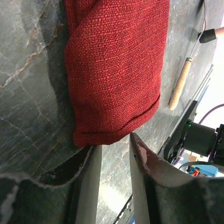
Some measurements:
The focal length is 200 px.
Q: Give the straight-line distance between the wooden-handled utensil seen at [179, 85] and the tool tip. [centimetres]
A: 18.6 cm.
